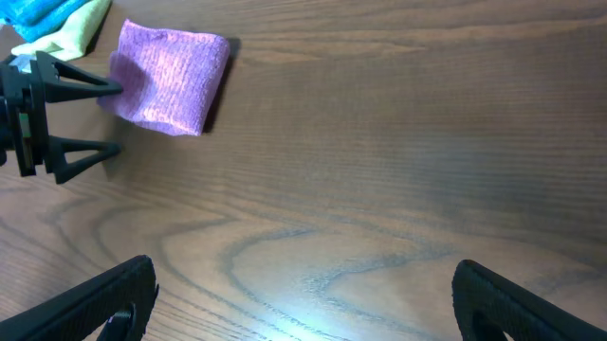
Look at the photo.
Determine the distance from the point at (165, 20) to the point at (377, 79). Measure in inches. About 14.1in.
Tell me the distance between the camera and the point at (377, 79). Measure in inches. The point at (377, 79) sits about 11.6in away.
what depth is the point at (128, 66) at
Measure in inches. It's roughly 14.7in from the lens.
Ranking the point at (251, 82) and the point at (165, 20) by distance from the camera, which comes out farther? My answer is the point at (165, 20).
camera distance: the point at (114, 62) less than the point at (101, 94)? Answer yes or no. no
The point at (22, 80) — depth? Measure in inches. About 11.5in from the camera.
